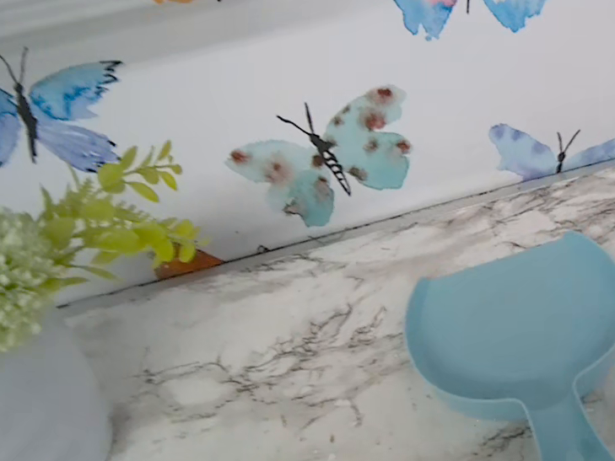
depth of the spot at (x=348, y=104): 0.462 metres
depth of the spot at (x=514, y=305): 0.359 metres
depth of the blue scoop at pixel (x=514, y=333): 0.341 metres
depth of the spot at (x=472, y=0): 0.401 metres
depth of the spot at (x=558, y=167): 0.473 metres
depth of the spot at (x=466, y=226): 0.444 metres
